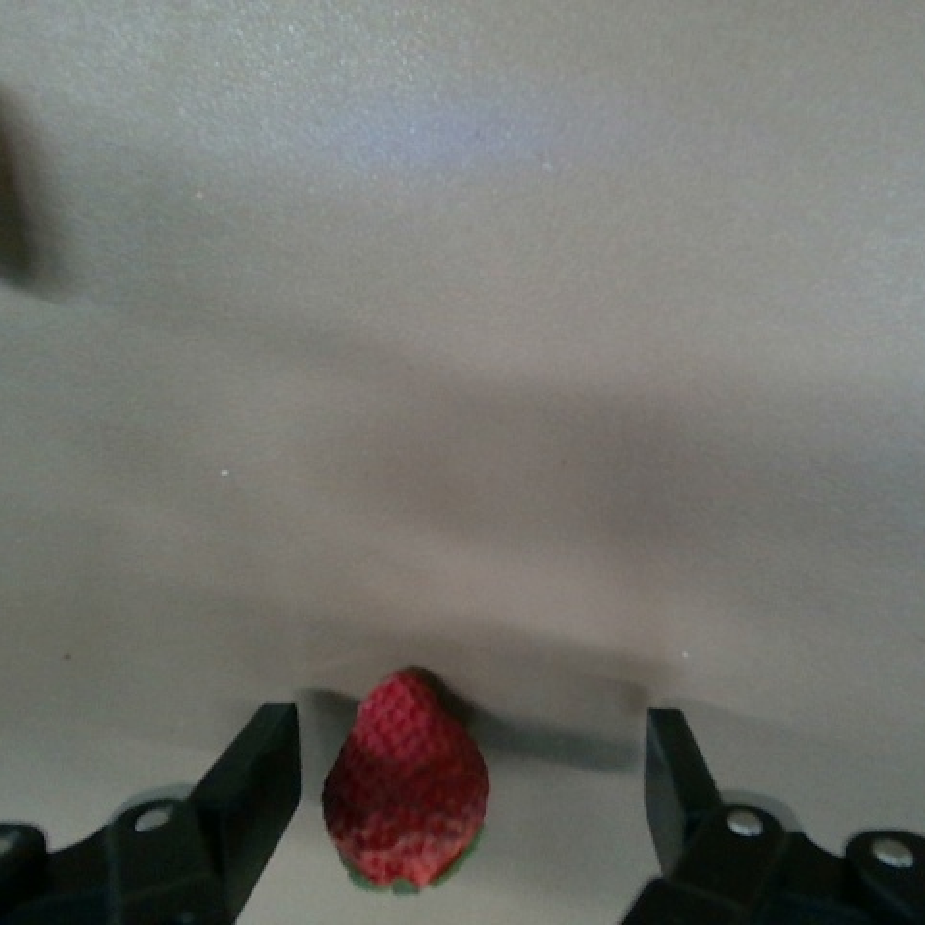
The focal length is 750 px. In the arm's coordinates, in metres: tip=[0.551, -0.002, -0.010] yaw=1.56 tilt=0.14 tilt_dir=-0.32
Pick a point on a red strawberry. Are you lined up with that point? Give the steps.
Red strawberry: pixel (403, 798)
Where the gripper would land: (478, 736)
Error right in the picture ≈ -0.011 m
Error up in the picture ≈ 0.004 m
Picture right, in the arm's axes = (cos(yaw), sin(yaw)) = (cos(1.56), sin(1.56)) = (0.011, 1.000)
Picture up, in the arm's axes = (-sin(yaw), cos(yaw)) = (-1.000, 0.011)
Move = error right · picture right + error up · picture up = -0.011 · (0.011, 1.000) + 0.004 · (-1.000, 0.011) = (-0.004, -0.011) m
Target = tip + move = (0.551, -0.002) + (-0.004, -0.011) = (0.547, -0.013) m
Distance to move = √((-0.004)² + (-0.011)²) = 0.012 m
Lined up (within 0.02 m)? 0.012 < 0.02, so yes
